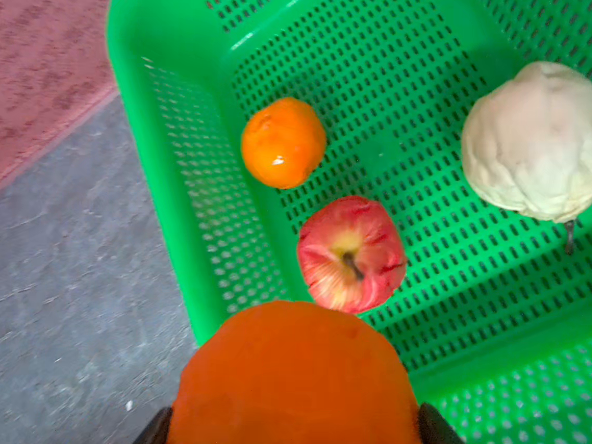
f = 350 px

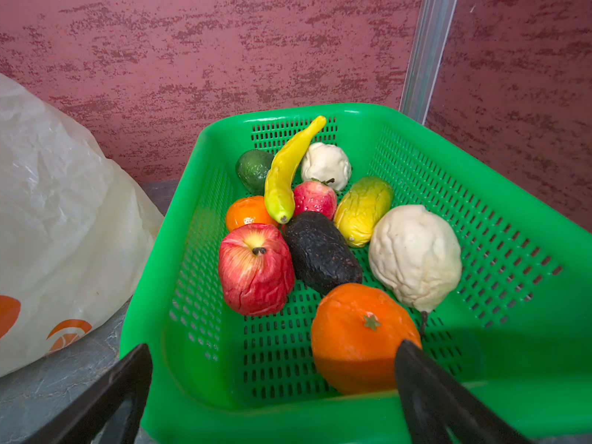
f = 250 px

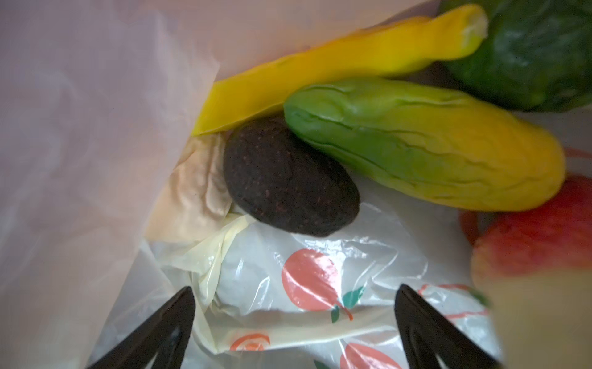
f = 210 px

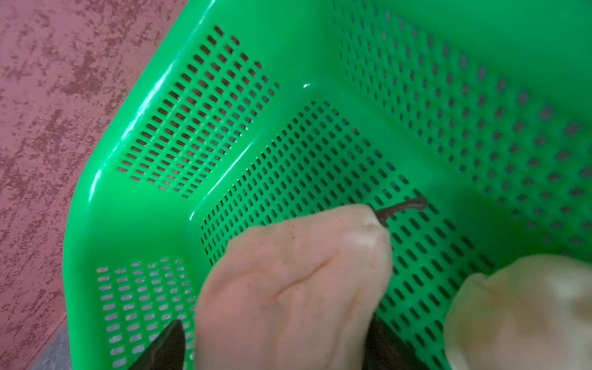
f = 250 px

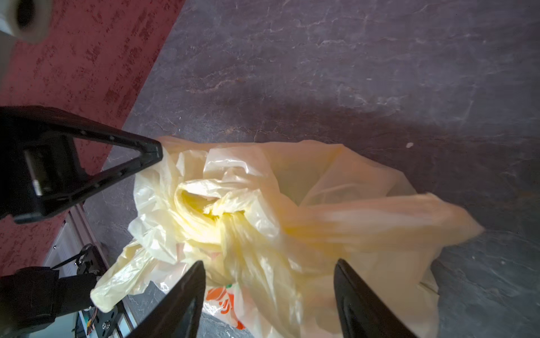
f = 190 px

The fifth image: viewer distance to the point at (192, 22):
51.5 centimetres.
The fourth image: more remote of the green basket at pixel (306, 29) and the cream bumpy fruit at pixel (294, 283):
The green basket.
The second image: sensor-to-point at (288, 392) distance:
18.3 centimetres.
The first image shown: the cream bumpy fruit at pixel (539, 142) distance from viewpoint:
17.2 centimetres.
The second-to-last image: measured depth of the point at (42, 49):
16.0 centimetres.
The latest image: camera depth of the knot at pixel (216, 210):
13.0 centimetres.
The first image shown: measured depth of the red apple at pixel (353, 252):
19.6 centimetres.
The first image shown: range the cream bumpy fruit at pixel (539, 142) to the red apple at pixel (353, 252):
10.3 centimetres.
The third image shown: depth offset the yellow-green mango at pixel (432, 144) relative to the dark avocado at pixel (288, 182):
-2.2 centimetres.
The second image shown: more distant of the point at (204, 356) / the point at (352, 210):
The point at (352, 210).
